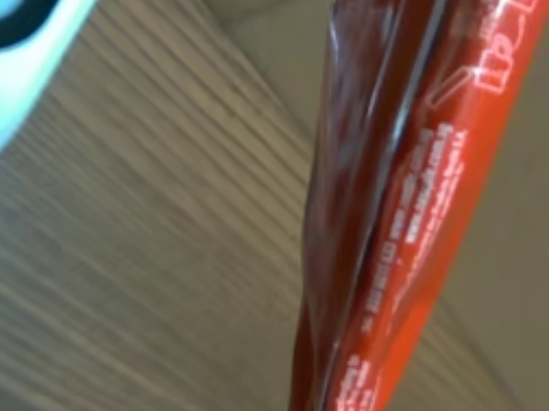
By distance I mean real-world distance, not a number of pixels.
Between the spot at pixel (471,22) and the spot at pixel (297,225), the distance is 235 mm.
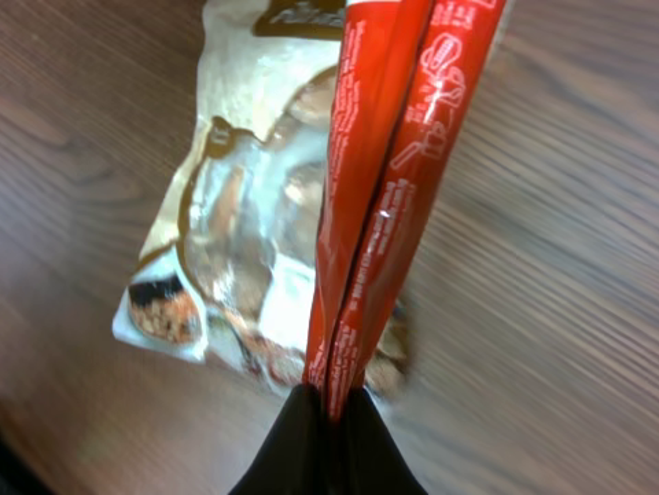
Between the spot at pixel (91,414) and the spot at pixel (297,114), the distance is 234 mm.
